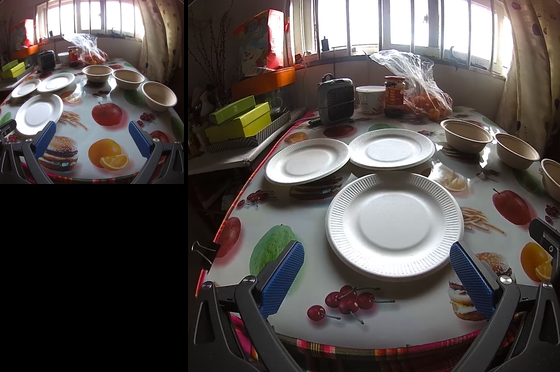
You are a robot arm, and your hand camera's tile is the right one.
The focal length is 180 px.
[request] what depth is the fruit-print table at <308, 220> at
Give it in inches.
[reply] 9.0 in
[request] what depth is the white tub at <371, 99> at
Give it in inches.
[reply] 20.9 in
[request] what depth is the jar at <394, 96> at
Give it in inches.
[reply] 19.4 in
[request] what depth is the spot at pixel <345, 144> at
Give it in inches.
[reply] 14.4 in
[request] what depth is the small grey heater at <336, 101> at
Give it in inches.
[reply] 17.8 in
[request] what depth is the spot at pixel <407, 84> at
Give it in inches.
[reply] 21.9 in
